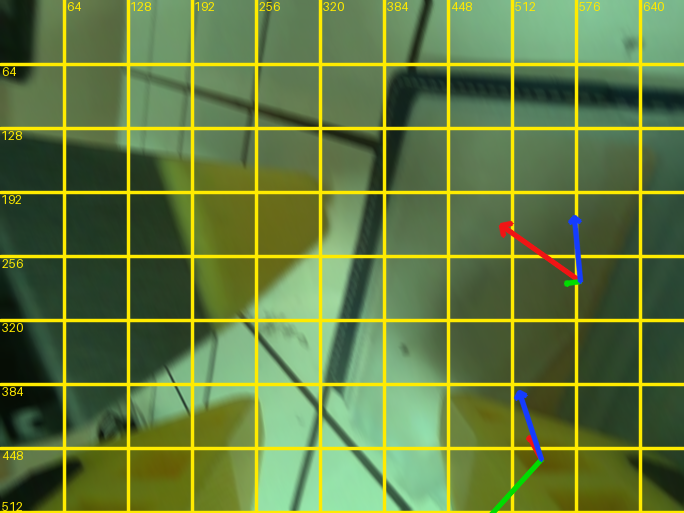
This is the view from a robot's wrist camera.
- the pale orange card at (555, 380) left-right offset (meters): right: 0.04
